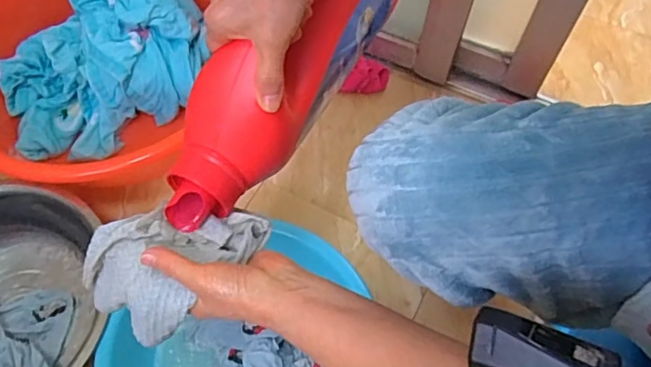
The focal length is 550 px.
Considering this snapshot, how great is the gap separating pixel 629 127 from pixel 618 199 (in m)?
0.053

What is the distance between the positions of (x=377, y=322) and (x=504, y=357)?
0.292 feet

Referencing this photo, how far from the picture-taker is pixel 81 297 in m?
0.800

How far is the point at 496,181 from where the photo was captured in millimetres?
348

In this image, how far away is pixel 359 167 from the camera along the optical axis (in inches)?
14.97

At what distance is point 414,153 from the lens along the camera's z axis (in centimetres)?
35.1

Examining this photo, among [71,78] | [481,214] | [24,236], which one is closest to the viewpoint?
[481,214]

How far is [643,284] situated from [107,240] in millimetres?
391

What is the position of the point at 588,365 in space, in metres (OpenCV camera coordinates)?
(0.130, 0.090, 0.292)

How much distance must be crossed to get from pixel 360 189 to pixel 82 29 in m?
0.748

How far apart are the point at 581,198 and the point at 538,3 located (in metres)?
0.563

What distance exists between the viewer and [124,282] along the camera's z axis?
0.438m

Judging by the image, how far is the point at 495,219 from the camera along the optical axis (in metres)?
0.350

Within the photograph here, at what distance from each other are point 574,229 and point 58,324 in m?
0.697

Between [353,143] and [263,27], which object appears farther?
[353,143]

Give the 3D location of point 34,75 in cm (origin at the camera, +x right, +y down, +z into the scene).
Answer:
(-51.9, -19.3, 93.0)

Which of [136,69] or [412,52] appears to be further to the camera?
[412,52]

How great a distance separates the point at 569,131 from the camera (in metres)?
0.374

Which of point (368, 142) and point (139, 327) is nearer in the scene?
point (368, 142)

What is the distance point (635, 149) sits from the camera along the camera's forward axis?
375 millimetres

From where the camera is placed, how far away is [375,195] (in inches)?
14.38

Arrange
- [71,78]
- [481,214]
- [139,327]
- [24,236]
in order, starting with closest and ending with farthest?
[481,214]
[139,327]
[24,236]
[71,78]

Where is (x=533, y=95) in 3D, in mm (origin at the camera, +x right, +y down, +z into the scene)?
(351, -151, 964)
